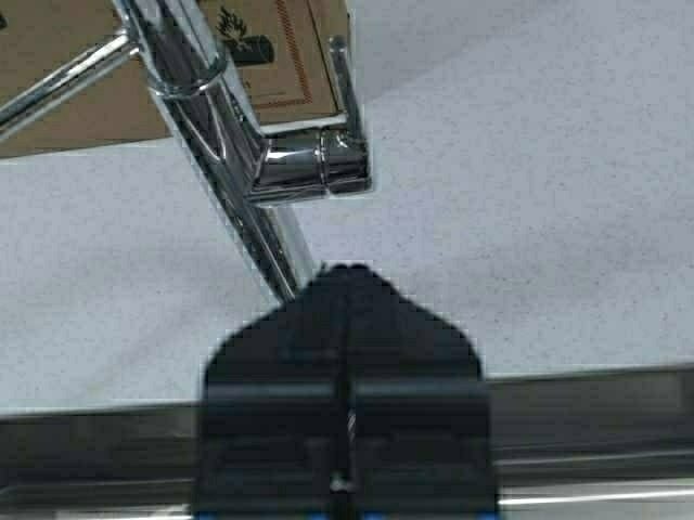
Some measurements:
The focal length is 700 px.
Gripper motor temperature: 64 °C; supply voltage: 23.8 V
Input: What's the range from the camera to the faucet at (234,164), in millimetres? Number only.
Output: 327
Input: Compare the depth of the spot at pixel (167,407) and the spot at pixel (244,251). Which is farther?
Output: spot at pixel (167,407)
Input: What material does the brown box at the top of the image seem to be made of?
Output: The brown box seems to be made of cardboard.
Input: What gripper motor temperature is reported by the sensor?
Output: The reported gripper motor temperature is 64 °C.
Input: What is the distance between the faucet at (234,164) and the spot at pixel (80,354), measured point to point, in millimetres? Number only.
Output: 274
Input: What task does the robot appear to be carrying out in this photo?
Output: The gripper appears to be reaching towards a faucet, possibly to operate it.
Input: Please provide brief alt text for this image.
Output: Dark gripper near a shiny faucet and speckled countertop
